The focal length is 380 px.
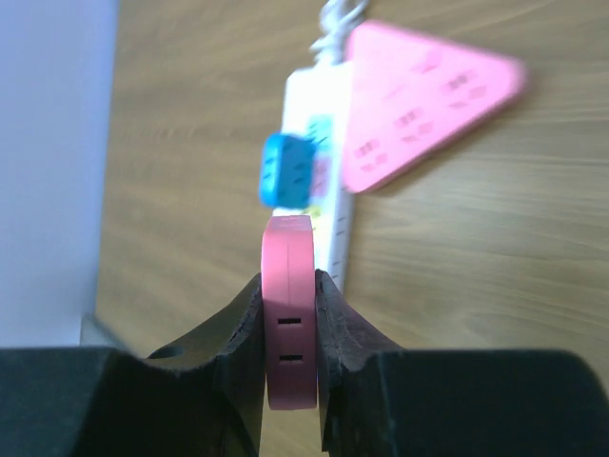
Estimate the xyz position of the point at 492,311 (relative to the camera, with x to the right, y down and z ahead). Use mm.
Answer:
(136, 59, 273)

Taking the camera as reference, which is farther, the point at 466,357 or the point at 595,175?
the point at 595,175

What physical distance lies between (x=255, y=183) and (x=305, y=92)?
13.4cm

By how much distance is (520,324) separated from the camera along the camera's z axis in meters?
0.26

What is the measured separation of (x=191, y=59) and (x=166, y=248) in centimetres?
28.6

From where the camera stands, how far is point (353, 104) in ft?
1.01

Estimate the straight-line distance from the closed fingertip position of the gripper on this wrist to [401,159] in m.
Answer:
0.18

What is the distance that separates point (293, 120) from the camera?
1.191 ft

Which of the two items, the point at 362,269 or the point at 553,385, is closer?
the point at 553,385

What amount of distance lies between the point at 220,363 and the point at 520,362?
4.8cm

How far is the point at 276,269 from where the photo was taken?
0.12 metres

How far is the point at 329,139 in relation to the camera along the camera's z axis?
1.095ft

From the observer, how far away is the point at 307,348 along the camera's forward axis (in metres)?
0.12

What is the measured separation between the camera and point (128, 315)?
0.69 m

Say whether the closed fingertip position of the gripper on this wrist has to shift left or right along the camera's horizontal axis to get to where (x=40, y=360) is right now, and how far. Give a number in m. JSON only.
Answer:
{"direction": "left", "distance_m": 0.019}

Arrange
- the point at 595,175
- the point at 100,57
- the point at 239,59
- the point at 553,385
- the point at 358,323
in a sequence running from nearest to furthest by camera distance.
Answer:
the point at 553,385, the point at 358,323, the point at 595,175, the point at 239,59, the point at 100,57

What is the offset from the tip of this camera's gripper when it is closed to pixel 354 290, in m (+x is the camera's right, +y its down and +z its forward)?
(0.051, 0.037, 0.205)

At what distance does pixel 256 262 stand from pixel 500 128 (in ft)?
0.95

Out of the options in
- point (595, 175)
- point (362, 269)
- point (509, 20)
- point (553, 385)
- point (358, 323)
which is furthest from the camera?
point (362, 269)

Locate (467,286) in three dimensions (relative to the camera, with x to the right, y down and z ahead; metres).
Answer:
(0.123, 0.042, 0.285)

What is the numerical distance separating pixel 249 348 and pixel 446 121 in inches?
9.26

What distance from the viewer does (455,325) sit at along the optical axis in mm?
291

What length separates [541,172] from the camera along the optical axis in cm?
25.2

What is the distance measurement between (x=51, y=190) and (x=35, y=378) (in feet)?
2.81

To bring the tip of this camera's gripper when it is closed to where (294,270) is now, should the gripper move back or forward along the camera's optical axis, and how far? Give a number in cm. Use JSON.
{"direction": "back", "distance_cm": 3.1}

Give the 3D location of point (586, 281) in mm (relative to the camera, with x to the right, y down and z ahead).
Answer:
(178, 32, 236)

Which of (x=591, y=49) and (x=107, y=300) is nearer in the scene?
(x=591, y=49)
